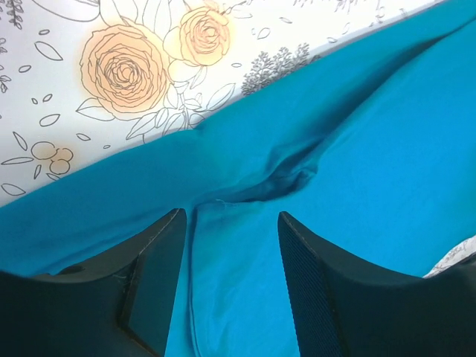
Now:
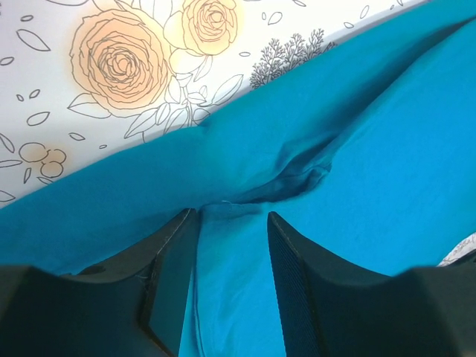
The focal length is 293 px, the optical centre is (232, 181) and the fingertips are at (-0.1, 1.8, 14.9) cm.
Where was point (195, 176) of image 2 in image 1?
[191, 175]
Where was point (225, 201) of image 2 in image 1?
[219, 200]
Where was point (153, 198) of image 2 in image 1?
[151, 194]
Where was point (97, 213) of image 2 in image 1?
[100, 207]
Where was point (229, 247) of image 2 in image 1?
[222, 243]
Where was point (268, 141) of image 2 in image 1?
[258, 143]
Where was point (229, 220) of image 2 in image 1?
[222, 218]
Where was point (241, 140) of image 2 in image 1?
[233, 142]
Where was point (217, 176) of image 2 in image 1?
[211, 176]
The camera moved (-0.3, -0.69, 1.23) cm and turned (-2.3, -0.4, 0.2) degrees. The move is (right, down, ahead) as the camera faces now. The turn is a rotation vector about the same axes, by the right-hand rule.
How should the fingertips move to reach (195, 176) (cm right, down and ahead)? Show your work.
Match in image 1: (191, 175)
Lens distortion: small
Corrected for the turn = (191, 175) rotated by (2.3, 0.4, -0.2) degrees = (193, 163)
Disparity in y = 163 - 176 = -13 px
Pixels from centre = 163 - 181 = -18 px
Depth = (focal length * move down - pixels from centre * move ahead) / disparity = (293 * (-0.69) - (-18) * 1.23) / (-13) = (-202.17 - (-22.14)) / (-13) = -180.03 / (-13) = 13.8 cm
Right of the camera = (x - centre x) * depth / focal length = (195 - 232) * 13.8 / 293 = -1.7 cm
Down from the camera = (y - centre y) * depth / focal length = (176 - 181) * 13.8 / 293 = -0.2 cm
Offset = (right, down, depth) - fingertips = (-1.7, -0.2, 13.8) - (-0.1, 1.8, 14.9) = (-1.6, -2.0, -1.1) cm
Would closing now pinch that exact spot? no
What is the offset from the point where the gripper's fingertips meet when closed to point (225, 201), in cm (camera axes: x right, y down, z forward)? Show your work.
Match in image 1: (219, 200)
Lens distortion: small
Corrected for the turn = (219, 200) rotated by (2.3, 0.4, -0.2) degrees = (221, 188)
Disparity in y = 188 - 201 = -13 px
Pixels from centre = 188 - 181 = 7 px
Depth = (focal length * move down - pixels from centre * move ahead) / disparity = (293 * (-0.69) - 7 * 1.23) / (-13) = (-202.17 - 8.61) / (-13) = -210.78 / (-13) = 16.2 cm
Right of the camera = (x - centre x) * depth / focal length = (225 - 232) * 16.2 / 293 = -0.4 cm
Down from the camera = (y - centre y) * depth / focal length = (201 - 181) * 16.2 / 293 = 1.1 cm
Offset = (right, down, depth) - fingertips = (-0.4, 1.1, 16.2) - (-0.1, 1.8, 14.9) = (-0.3, -0.7, 1.3) cm
Would closing now pinch that exact spot? maybe
